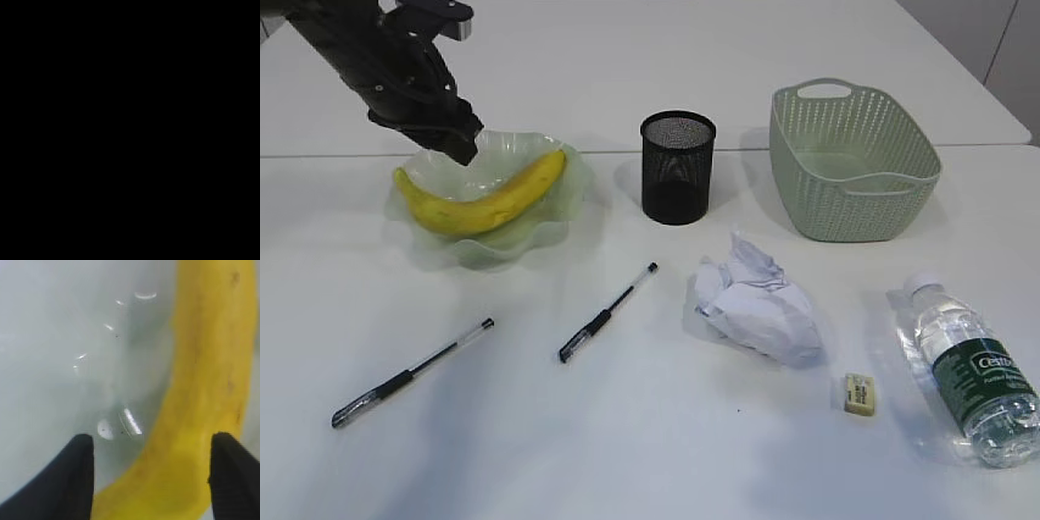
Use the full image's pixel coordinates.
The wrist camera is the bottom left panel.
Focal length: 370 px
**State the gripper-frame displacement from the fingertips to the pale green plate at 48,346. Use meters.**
left by 0.054 m, up by 0.011 m and forward by 0.084 m

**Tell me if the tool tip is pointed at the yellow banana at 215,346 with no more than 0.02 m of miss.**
nope

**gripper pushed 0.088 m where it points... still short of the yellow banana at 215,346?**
nope

